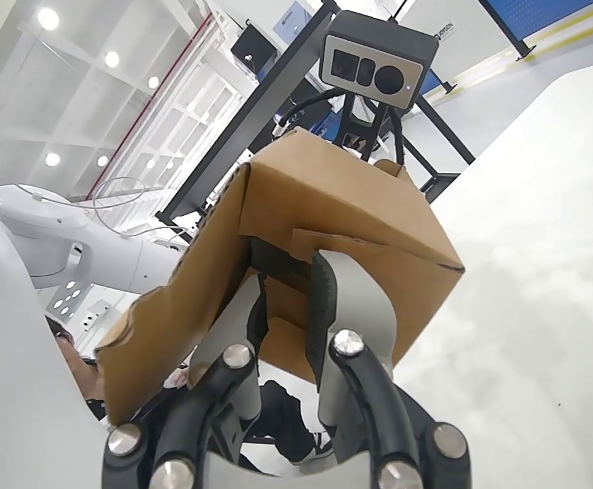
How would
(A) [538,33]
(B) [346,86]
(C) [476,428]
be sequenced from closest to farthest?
(B) [346,86] → (C) [476,428] → (A) [538,33]

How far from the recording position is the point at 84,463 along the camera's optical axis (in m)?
0.267

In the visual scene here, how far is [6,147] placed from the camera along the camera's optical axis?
10.674 ft

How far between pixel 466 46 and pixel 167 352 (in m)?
4.222

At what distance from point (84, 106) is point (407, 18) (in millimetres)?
4089

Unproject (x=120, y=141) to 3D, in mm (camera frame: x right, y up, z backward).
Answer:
(-2698, 1534, -4712)

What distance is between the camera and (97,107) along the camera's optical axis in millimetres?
3998

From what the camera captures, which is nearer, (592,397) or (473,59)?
(592,397)

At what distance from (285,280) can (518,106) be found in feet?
8.933

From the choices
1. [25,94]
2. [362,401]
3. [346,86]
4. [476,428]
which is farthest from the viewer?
[25,94]

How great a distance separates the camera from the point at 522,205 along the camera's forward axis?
1.318ft

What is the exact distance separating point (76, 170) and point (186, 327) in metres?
5.411

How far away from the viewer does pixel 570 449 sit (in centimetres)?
19.0

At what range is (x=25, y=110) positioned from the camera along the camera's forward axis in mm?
3193

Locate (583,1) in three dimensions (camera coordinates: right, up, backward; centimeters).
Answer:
(205.1, 175.0, -201.1)

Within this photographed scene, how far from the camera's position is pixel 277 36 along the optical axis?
339.3 centimetres

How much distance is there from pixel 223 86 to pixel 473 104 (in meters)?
3.860

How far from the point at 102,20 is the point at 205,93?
6.305 feet

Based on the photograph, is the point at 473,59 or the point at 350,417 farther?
the point at 473,59

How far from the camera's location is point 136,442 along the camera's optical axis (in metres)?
0.066

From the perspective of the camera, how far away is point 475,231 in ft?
1.464

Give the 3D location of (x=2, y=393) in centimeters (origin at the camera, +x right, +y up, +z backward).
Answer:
(-23.5, -11.9, -22.9)

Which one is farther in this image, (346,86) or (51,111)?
(51,111)
